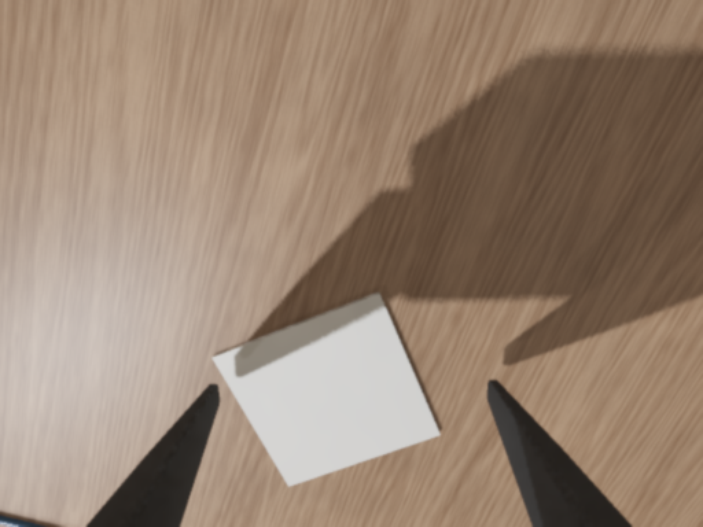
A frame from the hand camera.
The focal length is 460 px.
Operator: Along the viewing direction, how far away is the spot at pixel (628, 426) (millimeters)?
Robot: Estimated at 194 mm.
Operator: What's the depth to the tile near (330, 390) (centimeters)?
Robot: 18.4 cm, roughly.
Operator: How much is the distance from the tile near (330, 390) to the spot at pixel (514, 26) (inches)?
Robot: 5.6 in or so.
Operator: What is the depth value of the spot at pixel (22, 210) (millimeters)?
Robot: Looks like 160 mm.
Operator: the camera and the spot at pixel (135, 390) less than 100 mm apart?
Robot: No
